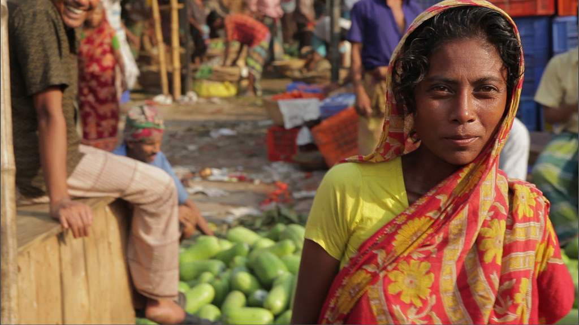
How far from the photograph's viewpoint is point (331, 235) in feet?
4.91

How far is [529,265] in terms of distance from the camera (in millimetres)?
1491

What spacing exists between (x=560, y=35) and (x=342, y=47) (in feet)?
17.7

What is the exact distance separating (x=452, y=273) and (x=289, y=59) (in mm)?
14037

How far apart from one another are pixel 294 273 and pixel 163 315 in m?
0.79

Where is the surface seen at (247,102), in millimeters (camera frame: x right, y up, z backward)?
(-800, 1139, -11398)

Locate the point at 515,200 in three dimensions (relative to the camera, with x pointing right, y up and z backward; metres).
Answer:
(0.57, -0.10, -1.51)

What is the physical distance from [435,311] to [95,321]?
1.94 metres

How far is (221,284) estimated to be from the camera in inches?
136

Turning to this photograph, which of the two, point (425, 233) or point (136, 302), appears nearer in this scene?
point (425, 233)

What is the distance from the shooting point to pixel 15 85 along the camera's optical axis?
2605 millimetres

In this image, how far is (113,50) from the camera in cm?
448

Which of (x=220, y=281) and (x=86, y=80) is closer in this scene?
(x=220, y=281)

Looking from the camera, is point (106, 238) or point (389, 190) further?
point (106, 238)

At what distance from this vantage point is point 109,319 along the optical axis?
300 cm

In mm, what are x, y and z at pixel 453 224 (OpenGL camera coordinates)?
(396, -151, -1452)

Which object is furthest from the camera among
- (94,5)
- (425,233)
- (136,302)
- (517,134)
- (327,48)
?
(327,48)

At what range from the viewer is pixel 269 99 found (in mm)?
7379

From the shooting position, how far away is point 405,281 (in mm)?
1452

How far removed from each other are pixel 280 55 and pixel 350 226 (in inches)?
556

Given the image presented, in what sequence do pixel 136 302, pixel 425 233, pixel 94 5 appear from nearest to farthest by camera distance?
pixel 425 233
pixel 94 5
pixel 136 302

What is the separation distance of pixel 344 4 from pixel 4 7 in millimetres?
12558

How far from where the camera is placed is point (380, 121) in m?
5.14
